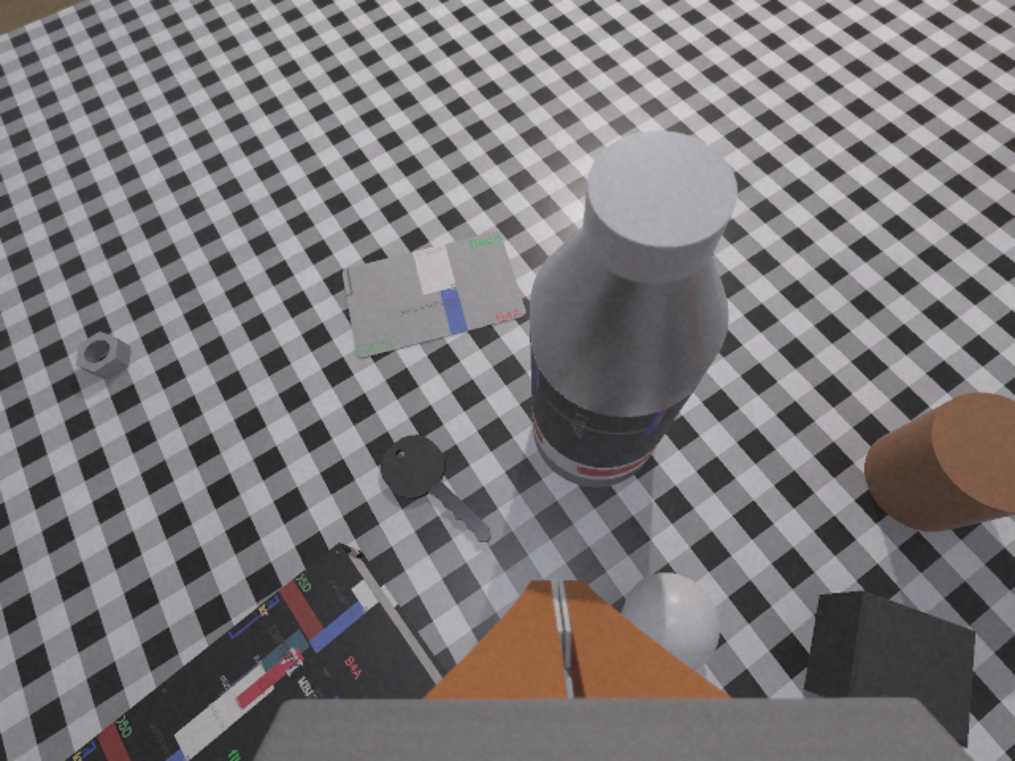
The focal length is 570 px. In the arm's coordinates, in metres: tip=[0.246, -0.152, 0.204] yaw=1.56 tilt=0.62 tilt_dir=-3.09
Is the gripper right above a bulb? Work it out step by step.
Bulb: at (674, 615)
Where the gripper would land if lowered straight down: (548, 606)
Gap right in the image ≈ 0.043 m
Gap up in the image ≈ -0.005 m
Image right, in the arm's axes = (cos(yaw), sin(yaw)) = (cos(1.56), sin(1.56)) = (0.011, 1.000)
Image up, in the arm's axes = (-sin(yaw), cos(yaw)) = (-1.000, 0.011)
Move = gap right × image right + gap up × image up = 0.043 × (0.011, 1.000) + (-0.005) × (-1.000, 0.011) = (0.005, 0.043) m
New position = tip + move = (0.246, -0.152) + (0.005, 0.043) = (0.251, -0.109) m
Distance to move = √(0.005² + 0.043²) = 0.043 m
Lined up (within 0.02 m)? 0.043 ≥ 0.02, so no
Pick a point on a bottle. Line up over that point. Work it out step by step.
Bottle: at (630, 306)
Where the gripper would land if lowered straight down: (548, 606)
Gap right in the image ≈ 0.018 m
Gap up in the image ≈ 0.060 m
Image right, in the arm's axes = (cos(yaw), sin(yaw)) = (cos(1.56), sin(1.56)) = (0.011, 1.000)
Image up, in the arm's axes = (-sin(yaw), cos(yaw)) = (-1.000, 0.011)
Move = gap right × image right + gap up × image up = 0.018 × (0.011, 1.000) + 0.060 × (-1.000, 0.011) = (-0.060, 0.019) m
New position = tip + move = (0.246, -0.152) + (-0.060, 0.019) = (0.186, -0.133) m
Distance to move = √((-0.060)² + 0.019²) = 0.063 m
Lined up already (within 0.02 m)? 0.063 ≥ 0.02, so no
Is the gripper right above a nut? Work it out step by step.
Nut: at (97, 349)
Where the gripper would land if lowered straight down: (548, 606)
Gap right in the image ≈ -0.220 m
Gap up in the image ≈ 0.119 m
Image right, in the arm's axes = (cos(yaw), sin(yaw)) = (cos(1.56), sin(1.56)) = (0.011, 1.000)
Image up, in the arm's axes = (-sin(yaw), cos(yaw)) = (-1.000, 0.011)
Move = gap right × image right + gap up × image up = -0.220 × (0.011, 1.000) + 0.119 × (-1.000, 0.011) = (-0.121, -0.219) m
New position = tip + move = (0.246, -0.152) + (-0.121, -0.219) = (0.125, -0.371) m
Distance to move = √((-0.121)² + (-0.219)²) = 0.250 m
Lined up (within 0.02 m)? 0.250 ≥ 0.02, so no
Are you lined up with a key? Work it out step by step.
Key: at (425, 479)
Where the gripper would land if lowered straight down: (548, 606)
Gap right in the image ≈ -0.052 m
Gap up in the image ≈ 0.051 m
Image right, in the arm's axes = (cos(yaw), sin(yaw)) = (cos(1.56), sin(1.56)) = (0.011, 1.000)
Image up, in the arm's axes = (-sin(yaw), cos(yaw)) = (-1.000, 0.011)
Move = gap right × image right + gap up × image up = -0.052 × (0.011, 1.000) + 0.051 × (-1.000, 0.011) = (-0.052, -0.051) m
New position = tip + move = (0.246, -0.152) + (-0.052, -0.051) = (0.194, -0.203) m
Distance to move = √((-0.052)² + (-0.051)²) = 0.073 m
Lined up (within 0.02 m)? 0.073 ≥ 0.02, so no
